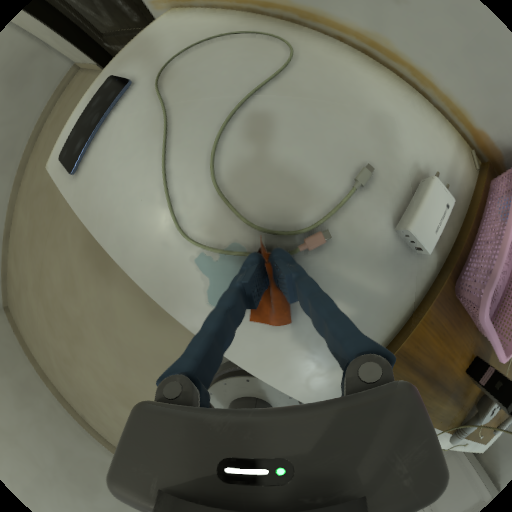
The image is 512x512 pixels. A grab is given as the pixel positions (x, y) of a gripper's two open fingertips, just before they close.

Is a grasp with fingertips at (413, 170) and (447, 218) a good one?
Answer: Yes

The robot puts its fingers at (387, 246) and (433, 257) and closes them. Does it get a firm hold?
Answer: No

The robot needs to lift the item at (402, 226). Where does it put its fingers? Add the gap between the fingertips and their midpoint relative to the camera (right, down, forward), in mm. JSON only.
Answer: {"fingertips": [[392, 194], [443, 236]], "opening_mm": 80, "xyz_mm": [162, -39, 153]}

